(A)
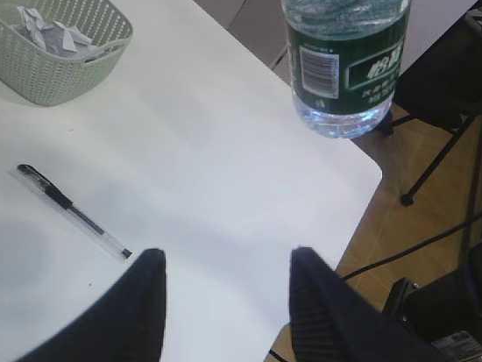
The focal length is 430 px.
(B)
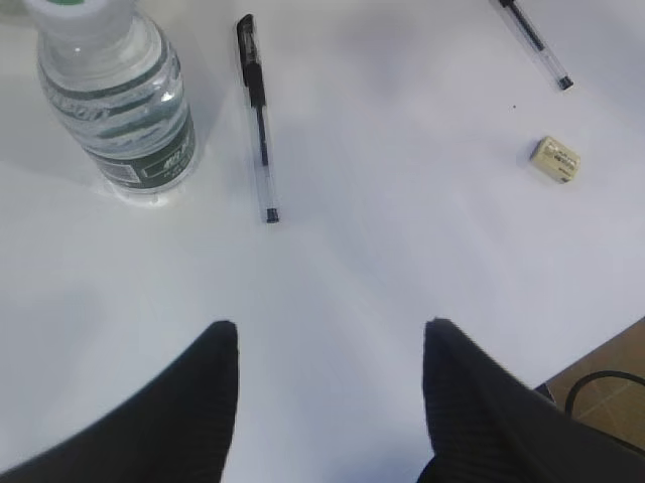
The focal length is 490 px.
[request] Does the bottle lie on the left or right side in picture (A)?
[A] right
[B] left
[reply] A
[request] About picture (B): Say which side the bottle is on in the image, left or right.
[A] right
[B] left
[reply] B
